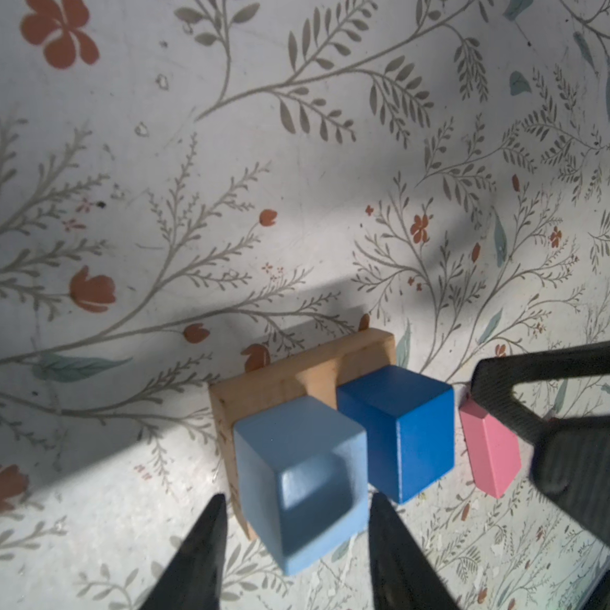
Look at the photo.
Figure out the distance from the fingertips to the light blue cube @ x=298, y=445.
0.017 m
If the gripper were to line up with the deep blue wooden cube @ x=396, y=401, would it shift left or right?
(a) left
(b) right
b
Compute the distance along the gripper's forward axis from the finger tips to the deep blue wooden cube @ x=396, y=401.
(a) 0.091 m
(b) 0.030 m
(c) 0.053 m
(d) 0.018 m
b
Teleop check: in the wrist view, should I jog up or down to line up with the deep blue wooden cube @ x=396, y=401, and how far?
0.011 m up
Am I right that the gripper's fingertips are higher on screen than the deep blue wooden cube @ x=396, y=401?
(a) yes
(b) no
b
